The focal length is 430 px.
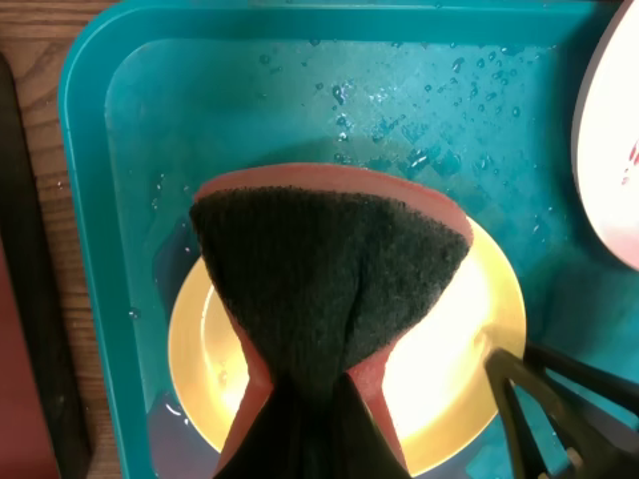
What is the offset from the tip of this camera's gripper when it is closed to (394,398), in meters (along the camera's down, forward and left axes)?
(0.062, 0.166, -0.048)

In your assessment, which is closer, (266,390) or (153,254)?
(266,390)

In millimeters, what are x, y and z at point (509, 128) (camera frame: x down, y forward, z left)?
(-55, 214, -94)

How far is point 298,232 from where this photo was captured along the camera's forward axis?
0.08 meters

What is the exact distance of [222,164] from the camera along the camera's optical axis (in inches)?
8.29

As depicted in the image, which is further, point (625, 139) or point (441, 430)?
point (441, 430)

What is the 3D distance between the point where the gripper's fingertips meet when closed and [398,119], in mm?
152

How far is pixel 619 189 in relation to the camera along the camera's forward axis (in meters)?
0.22

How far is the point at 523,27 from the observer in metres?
0.20

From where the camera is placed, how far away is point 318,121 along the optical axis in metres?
0.21

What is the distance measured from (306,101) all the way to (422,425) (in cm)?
20.5

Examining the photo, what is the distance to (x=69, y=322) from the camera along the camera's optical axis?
0.769ft

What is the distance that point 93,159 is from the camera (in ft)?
0.65

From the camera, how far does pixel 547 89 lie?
210 mm

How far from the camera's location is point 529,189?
0.23 metres

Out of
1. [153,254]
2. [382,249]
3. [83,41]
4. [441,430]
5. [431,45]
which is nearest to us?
[382,249]

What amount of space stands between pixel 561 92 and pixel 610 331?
0.15 meters

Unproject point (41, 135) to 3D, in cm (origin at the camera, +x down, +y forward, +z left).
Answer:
(-5.0, 20.2, 13.2)

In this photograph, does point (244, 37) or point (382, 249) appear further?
point (244, 37)

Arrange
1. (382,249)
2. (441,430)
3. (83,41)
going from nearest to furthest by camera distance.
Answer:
(382,249) < (83,41) < (441,430)

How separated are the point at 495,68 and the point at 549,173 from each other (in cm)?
6.1

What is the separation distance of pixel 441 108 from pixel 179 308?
165mm

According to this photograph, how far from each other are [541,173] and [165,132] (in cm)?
18.9

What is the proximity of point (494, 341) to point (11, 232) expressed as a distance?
247mm

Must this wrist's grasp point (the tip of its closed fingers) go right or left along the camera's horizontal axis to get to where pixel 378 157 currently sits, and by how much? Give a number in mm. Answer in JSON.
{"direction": "right", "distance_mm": 31}

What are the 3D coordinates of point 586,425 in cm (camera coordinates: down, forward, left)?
(7.6, 17.7, -10.9)

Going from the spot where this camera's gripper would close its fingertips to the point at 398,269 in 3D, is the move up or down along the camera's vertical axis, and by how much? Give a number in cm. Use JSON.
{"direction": "up", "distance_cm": 2.8}
